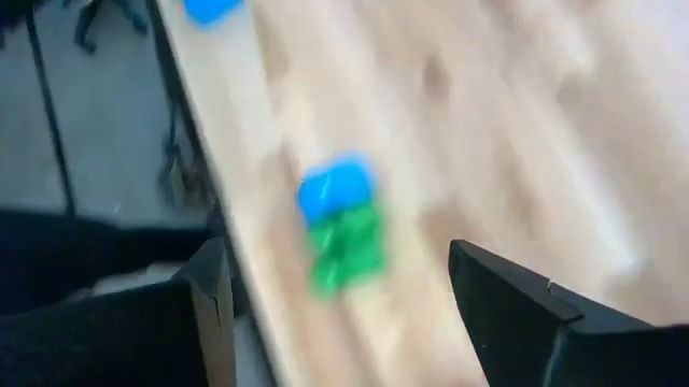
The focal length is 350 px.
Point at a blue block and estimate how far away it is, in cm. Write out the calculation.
Pixel: (336, 188)
Edges: (298, 202), (370, 173)
Span in the image = √((370 - 298)² + (202 - 173)²) = 78 px
Actual span ≈ 6.8 cm
Distance = focal length × actual span / span in the image = 350 × 6.8 / 78 = 30.5 cm
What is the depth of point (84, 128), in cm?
175.3
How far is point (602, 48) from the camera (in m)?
0.263
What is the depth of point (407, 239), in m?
0.304
